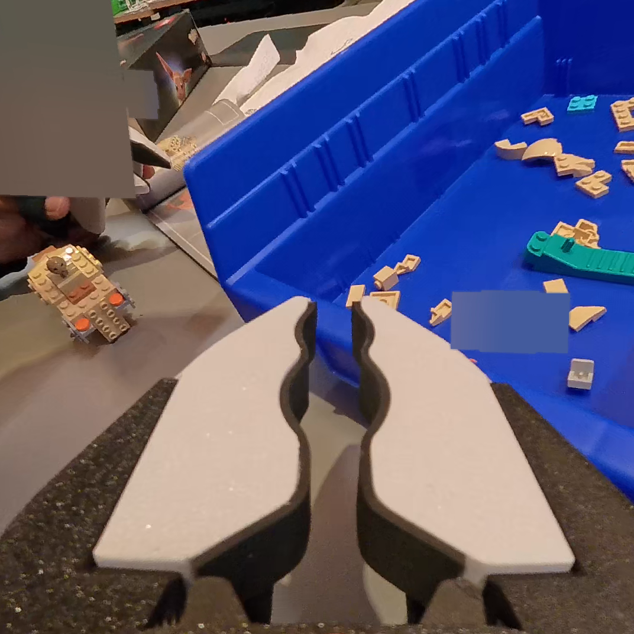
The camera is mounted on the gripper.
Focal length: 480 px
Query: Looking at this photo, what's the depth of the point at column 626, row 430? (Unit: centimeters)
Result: 11 centimeters
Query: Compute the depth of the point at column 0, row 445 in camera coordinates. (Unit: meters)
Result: 0.28 meters
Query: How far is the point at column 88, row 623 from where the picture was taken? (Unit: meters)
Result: 0.06 meters
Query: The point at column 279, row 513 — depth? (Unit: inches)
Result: 3 inches
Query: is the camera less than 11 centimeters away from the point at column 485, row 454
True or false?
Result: true
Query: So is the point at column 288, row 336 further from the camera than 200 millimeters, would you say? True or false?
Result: false
